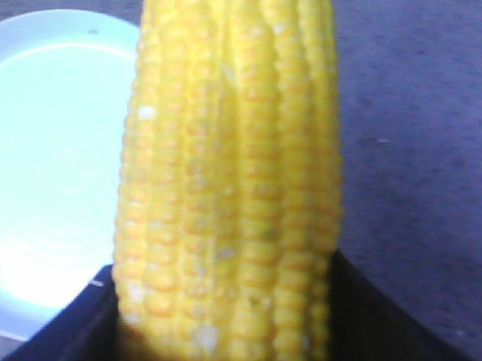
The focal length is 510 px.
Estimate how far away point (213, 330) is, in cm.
8.1
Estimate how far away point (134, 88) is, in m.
0.096
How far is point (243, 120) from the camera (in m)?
0.088
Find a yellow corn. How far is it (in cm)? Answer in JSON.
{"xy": [235, 164], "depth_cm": 8.6}
